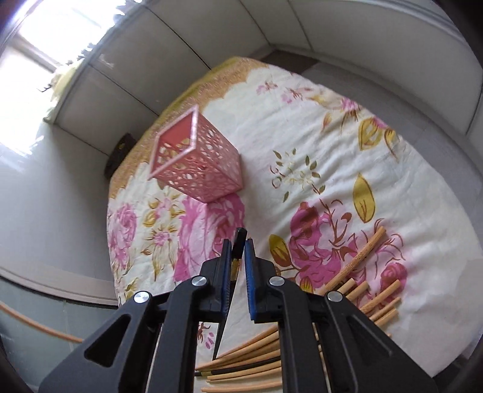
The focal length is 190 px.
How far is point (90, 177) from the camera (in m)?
0.721
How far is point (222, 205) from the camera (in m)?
0.254
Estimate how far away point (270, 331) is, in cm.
15.4
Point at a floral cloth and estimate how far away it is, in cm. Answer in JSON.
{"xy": [329, 173], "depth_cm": 18.6}
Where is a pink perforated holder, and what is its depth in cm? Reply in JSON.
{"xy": [192, 156], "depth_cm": 17.5}
